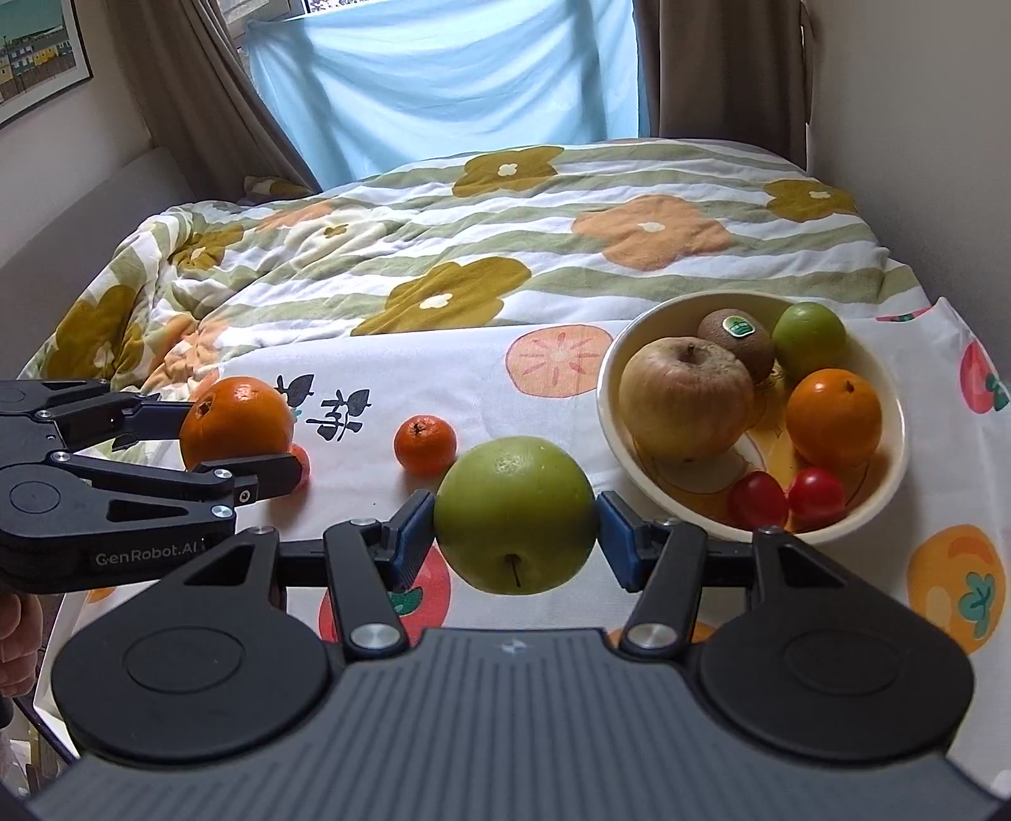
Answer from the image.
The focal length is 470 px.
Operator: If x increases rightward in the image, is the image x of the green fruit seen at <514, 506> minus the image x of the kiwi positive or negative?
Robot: Negative
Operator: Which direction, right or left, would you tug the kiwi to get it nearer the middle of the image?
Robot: Left
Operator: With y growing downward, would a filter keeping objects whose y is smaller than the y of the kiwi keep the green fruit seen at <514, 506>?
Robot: No
